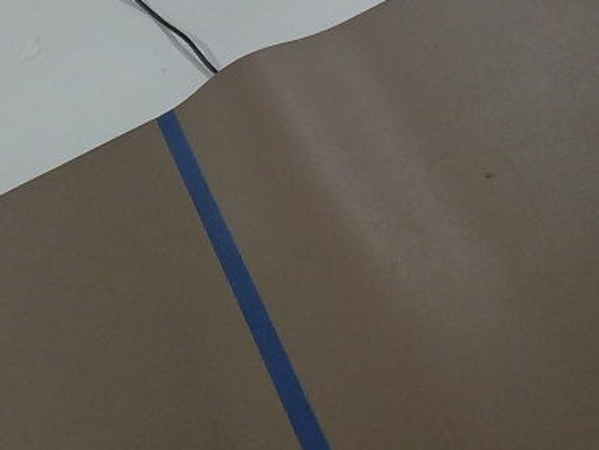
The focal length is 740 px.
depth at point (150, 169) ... 369 mm.
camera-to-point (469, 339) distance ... 300 mm.
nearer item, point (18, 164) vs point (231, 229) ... Point (231, 229).
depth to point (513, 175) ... 326 mm.
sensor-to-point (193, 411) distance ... 313 mm.
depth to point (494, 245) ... 314 mm.
